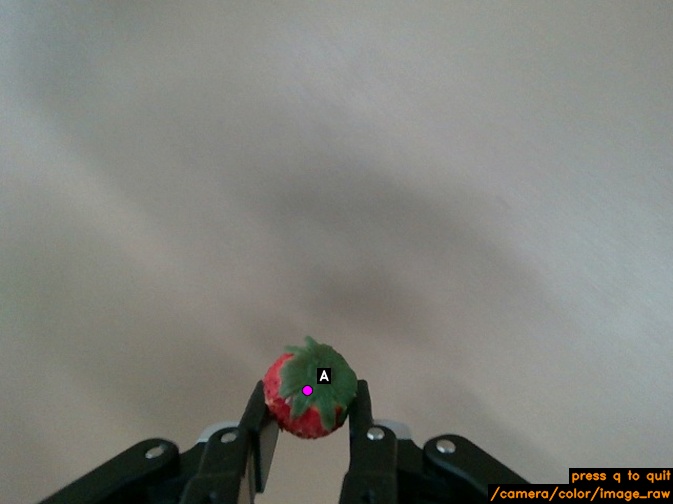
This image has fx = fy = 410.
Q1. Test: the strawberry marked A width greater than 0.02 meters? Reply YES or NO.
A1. YES

